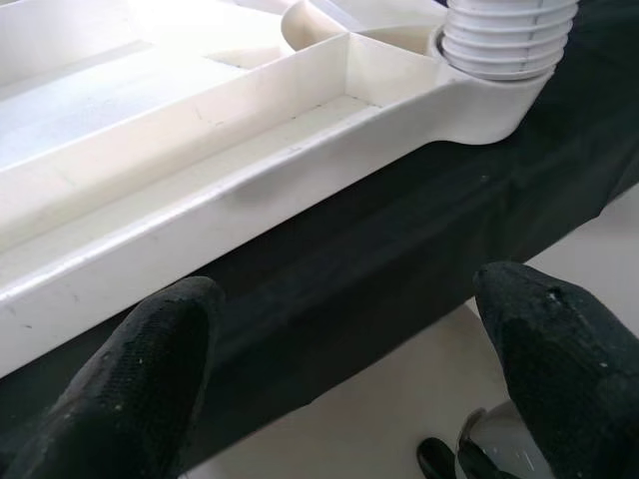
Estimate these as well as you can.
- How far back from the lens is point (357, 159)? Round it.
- 7 inches
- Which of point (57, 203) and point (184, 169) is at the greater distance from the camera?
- Point (184, 169)
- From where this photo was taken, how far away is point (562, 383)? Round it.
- 3 inches
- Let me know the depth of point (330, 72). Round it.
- 9 inches
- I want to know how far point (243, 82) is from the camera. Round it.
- 8 inches
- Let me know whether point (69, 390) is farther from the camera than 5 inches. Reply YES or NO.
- NO
